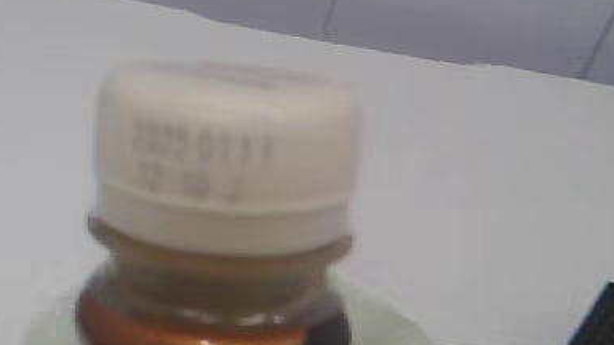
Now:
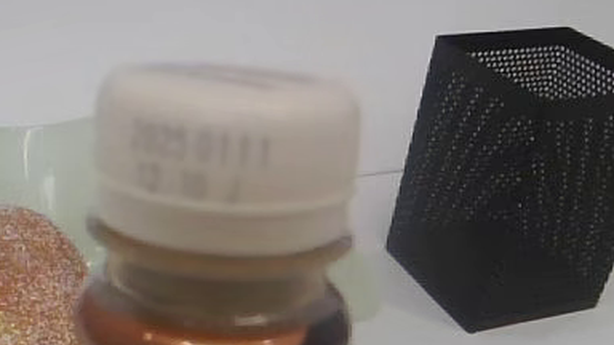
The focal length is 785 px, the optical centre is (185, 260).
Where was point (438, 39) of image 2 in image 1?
[609, 285]
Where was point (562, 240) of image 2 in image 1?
out of view
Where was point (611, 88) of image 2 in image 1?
out of view
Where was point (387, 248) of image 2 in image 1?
out of view
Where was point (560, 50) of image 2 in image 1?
out of view
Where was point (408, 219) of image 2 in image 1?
out of view
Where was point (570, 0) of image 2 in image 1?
out of view
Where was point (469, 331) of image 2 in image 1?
out of view
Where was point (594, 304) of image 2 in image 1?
out of view
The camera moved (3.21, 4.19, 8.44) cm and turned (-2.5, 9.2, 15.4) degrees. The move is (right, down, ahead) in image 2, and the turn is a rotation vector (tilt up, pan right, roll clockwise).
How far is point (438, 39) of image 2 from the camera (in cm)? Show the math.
Match in image 1: (609, 285)
Lens distortion: small
With the camera's turn undone = (609, 285) rotated by (2.5, -9.2, -15.4) degrees = (448, 161)
Parallax in y = 161 − 39 = 122 px
Pixels from centre = 161 − 260 = -99 px
Depth = (focal length × move down − pixels from centre × move ahead) / parallax = (785 × 4.19 − (-99) × 8.44) / 122 = (3289.15 − (-835.56)) / 122 = 4124.71 / 122 = 33.8 cm
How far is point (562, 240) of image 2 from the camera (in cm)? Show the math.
Match in image 1: out of view, so can't triangulate
Depth by eye ≈ 32.9 cm
